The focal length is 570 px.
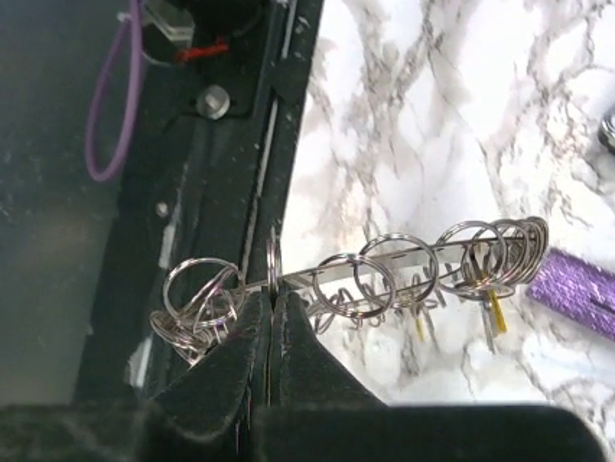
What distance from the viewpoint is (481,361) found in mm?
382

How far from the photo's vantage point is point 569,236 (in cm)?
38.5

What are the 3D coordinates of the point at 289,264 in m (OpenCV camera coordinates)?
(-0.014, 0.026, 0.437)

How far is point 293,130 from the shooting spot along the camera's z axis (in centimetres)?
46.9

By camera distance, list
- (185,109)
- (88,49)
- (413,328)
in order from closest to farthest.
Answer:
(413,328) → (185,109) → (88,49)

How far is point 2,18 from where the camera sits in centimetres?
58.8

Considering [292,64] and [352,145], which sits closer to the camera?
[352,145]

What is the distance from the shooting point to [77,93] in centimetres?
53.4

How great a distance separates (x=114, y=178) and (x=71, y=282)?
98mm

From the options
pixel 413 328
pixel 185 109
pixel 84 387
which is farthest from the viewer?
pixel 185 109

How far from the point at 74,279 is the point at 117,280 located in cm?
4.4

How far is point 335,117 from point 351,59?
51 mm

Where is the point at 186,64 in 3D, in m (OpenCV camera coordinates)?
(-0.108, -0.149, 0.505)

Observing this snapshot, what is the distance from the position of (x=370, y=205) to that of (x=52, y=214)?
29.1cm

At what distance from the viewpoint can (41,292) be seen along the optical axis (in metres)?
0.495

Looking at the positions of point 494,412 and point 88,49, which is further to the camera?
point 88,49

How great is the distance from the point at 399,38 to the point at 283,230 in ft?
0.591

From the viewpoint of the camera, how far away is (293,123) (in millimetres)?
471

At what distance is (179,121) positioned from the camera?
0.494 m

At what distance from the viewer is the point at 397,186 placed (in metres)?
0.427

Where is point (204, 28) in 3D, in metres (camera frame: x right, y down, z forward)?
(-0.089, -0.175, 0.485)

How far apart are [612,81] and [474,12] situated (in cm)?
11.6

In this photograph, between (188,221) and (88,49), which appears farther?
(88,49)
